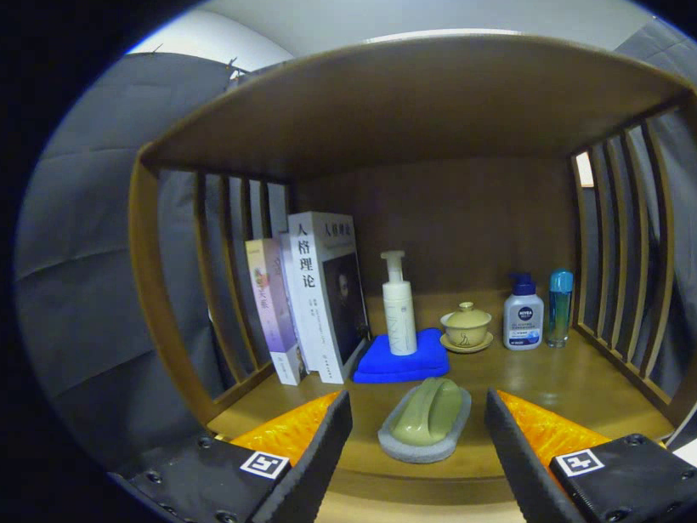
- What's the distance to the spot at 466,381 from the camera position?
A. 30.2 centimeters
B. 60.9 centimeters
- A.
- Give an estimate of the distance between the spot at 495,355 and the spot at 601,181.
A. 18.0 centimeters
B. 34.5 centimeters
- B.
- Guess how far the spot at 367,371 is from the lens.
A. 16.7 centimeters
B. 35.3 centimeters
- B.
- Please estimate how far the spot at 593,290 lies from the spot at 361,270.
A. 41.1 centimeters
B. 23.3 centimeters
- A.
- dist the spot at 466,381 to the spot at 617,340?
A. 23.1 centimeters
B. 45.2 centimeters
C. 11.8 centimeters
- A.
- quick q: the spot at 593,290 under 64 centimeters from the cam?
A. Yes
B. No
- A.
